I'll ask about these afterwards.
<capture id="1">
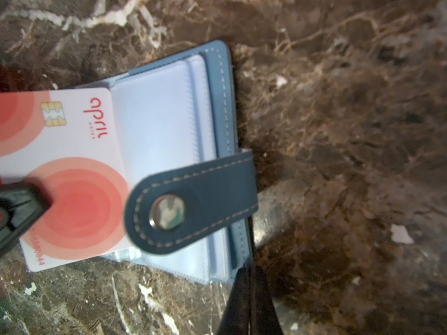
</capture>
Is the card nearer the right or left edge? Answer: Left.
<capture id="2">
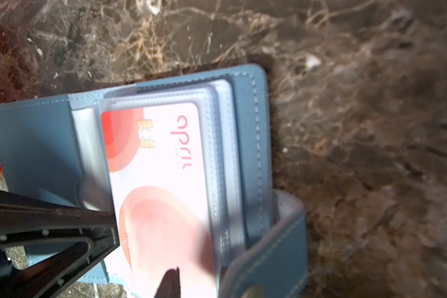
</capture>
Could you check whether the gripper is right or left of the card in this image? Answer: Right.
